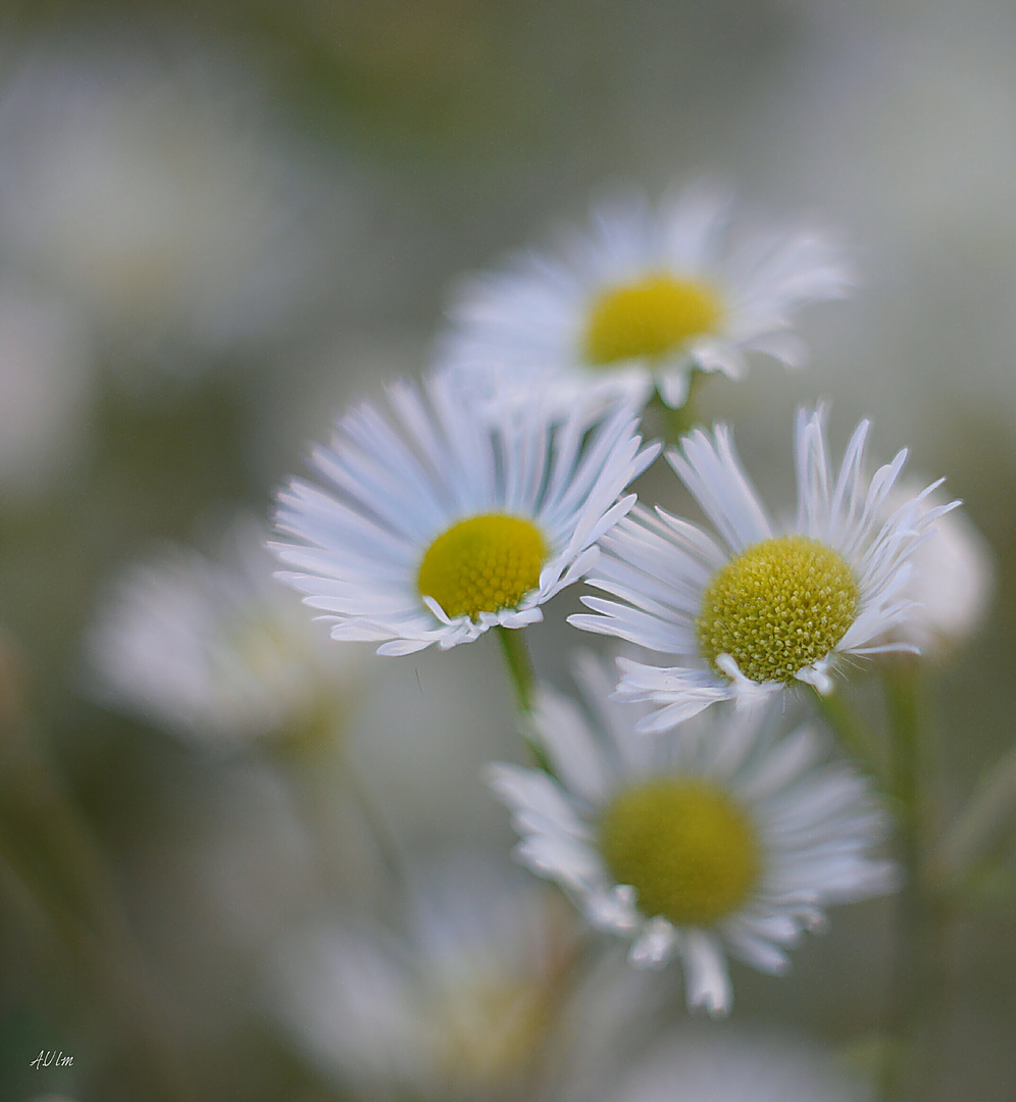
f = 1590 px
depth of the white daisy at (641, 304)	81 mm
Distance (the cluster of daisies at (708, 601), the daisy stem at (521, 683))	8 mm
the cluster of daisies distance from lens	64 mm
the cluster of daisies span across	33 mm
